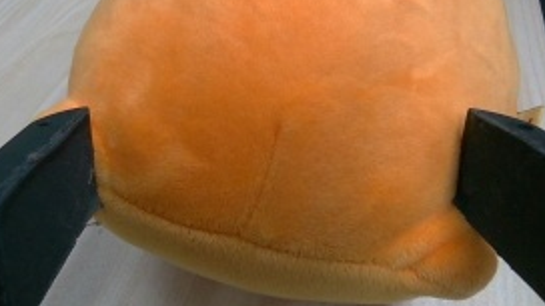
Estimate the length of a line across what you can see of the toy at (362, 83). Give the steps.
True size ≈ 10.0 cm
Opposite edges: (79, 44), (518, 105)
Apparent size = √((518 - 79)² + (105 - 44)²) = 443 px
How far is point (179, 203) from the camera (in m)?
0.087
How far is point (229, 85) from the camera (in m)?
0.082
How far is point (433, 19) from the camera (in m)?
0.088
